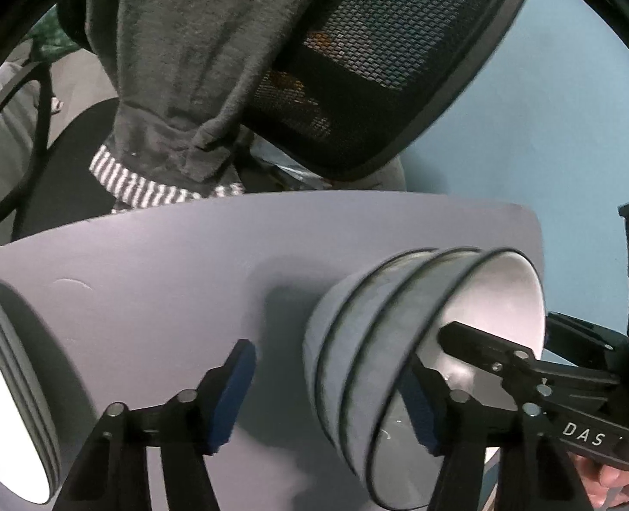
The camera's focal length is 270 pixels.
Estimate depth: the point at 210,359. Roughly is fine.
approx. 13cm
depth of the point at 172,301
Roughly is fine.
approx. 12cm
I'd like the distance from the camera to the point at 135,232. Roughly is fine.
approx. 12cm
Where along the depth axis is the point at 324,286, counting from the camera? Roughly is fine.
approx. 15cm
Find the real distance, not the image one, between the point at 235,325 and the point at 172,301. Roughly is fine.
approx. 4cm
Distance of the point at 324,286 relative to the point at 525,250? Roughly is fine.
approx. 25cm
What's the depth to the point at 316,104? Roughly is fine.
approx. 21cm
